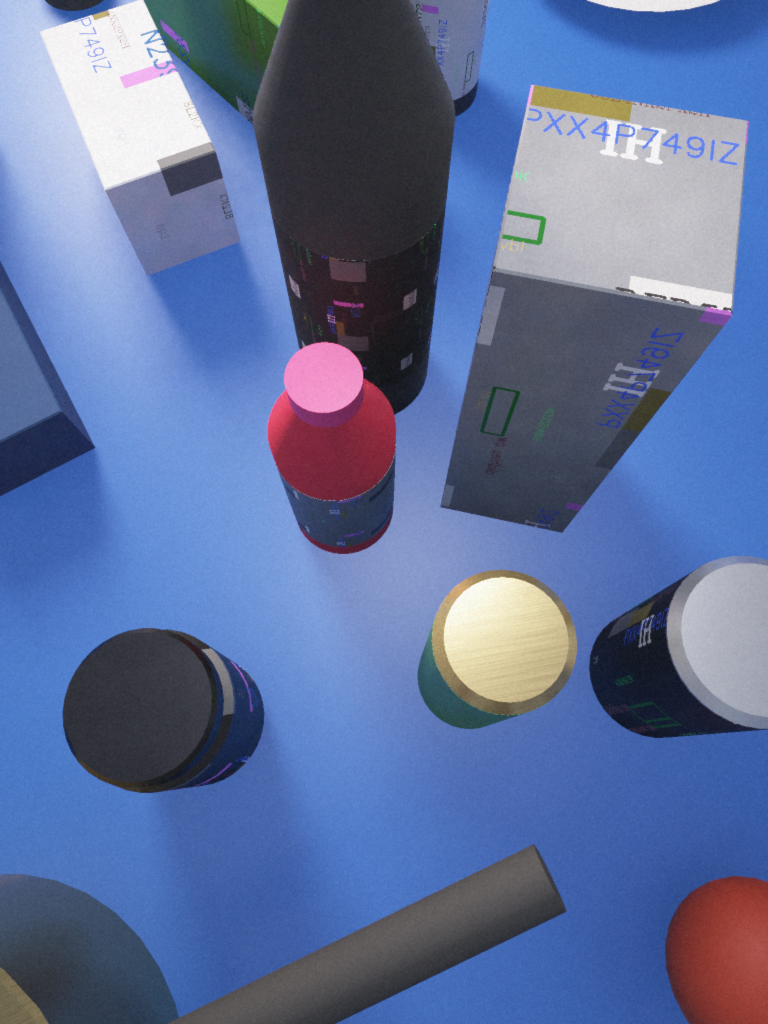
farther from lens, the point at column 180, row 955 or the box near column 143, row 136 ... box near column 143, row 136
the bottle near column 334, row 449 depth from viewpoint (centimetres) ... 30.1
camera depth of the point at column 8, row 645 (centimetres) ... 40.0
3D dist the bottle near column 334, row 449 to the box near column 143, row 136 (centimetres) ... 24.4
sensor-to-point at column 116, row 986 distance (centimetres) ... 30.3
farthest of the point at column 121, row 254 and the jar near column 161, row 712 ... point at column 121, row 254
